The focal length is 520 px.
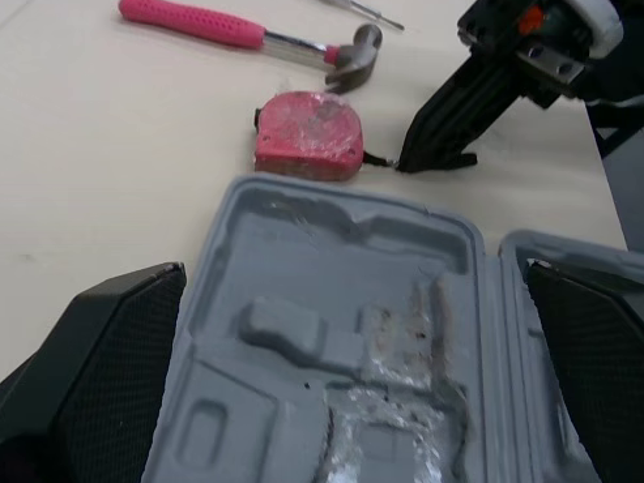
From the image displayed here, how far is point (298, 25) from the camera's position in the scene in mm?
368

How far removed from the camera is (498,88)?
0.254 meters

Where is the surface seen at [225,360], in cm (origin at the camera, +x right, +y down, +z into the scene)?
(-3.7, 4.5, 19.5)

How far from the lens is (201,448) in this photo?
0.176 m

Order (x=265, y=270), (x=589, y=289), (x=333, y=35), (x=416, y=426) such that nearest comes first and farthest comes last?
(x=589, y=289)
(x=416, y=426)
(x=265, y=270)
(x=333, y=35)

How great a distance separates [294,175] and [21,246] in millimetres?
133

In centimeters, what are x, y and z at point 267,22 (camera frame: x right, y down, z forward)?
(-4.0, -15.8, 36.7)

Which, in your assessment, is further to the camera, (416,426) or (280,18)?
(280,18)

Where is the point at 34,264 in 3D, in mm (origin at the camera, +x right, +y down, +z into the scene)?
(-127, 10, 224)

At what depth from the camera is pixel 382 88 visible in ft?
1.085

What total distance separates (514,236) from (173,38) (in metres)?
0.257

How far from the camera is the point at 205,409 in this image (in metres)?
0.183

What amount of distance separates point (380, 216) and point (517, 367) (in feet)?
0.287

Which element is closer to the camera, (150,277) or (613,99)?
(150,277)

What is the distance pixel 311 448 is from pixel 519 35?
0.195 metres

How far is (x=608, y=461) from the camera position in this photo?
75 mm

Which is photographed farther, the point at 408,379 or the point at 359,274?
the point at 359,274

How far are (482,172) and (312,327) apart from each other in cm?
14.4

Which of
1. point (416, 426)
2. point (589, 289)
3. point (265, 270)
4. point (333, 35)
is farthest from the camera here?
point (333, 35)

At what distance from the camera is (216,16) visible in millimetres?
338

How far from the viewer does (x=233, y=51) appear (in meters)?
0.341

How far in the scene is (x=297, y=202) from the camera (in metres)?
0.242
